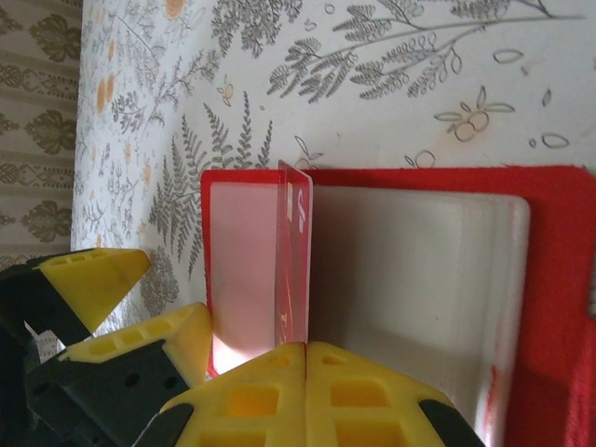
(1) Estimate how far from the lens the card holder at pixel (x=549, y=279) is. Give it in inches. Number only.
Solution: 2.9
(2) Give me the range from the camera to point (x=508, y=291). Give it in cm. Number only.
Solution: 7.8
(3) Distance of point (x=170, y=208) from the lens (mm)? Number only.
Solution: 239
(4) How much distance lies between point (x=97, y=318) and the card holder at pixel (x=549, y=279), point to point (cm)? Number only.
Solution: 26.1
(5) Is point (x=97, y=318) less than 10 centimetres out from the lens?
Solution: no
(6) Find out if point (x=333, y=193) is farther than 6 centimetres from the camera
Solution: yes
